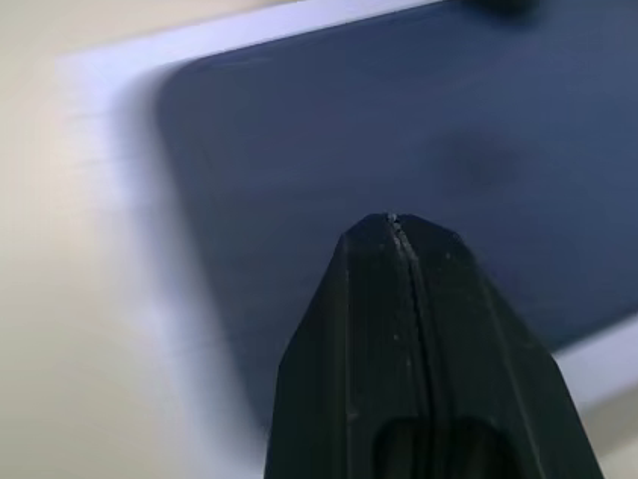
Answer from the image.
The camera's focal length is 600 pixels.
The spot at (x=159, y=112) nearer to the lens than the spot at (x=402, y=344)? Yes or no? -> No.
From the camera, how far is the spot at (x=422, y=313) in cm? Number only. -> 6.9
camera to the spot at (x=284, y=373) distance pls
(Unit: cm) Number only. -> 6.7
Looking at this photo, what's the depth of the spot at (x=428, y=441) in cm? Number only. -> 6.3
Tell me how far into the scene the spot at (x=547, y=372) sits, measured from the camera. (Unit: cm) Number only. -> 6.4
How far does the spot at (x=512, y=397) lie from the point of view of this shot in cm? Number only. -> 6.1
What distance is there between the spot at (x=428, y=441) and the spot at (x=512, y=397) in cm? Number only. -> 1.0
